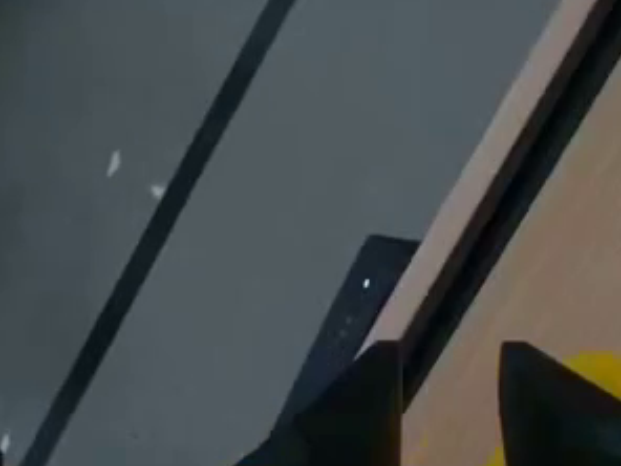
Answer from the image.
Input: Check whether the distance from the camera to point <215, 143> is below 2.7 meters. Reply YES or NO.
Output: YES.
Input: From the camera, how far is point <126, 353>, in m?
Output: 1.221 meters.
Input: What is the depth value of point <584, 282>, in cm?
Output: 19.8 centimeters.
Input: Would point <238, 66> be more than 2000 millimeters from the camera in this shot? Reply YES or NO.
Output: NO.
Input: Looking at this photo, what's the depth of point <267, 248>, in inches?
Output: 43.1 inches.
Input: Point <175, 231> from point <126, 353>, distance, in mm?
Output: 227 millimeters.
